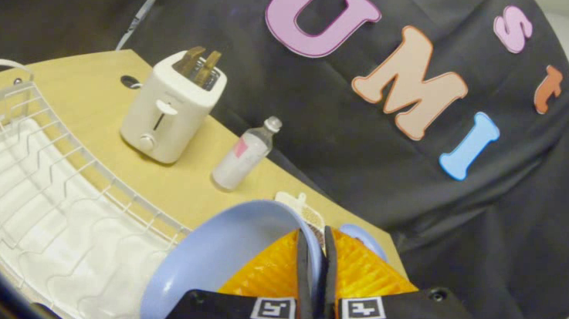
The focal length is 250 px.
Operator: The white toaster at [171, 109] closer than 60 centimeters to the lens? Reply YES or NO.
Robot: YES.
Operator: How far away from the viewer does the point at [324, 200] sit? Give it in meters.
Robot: The point at [324, 200] sits about 0.763 meters away.
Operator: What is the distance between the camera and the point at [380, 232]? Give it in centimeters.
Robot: 83.4 centimeters, roughly.
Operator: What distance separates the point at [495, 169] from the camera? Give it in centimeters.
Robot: Maybe 78.2 centimeters.
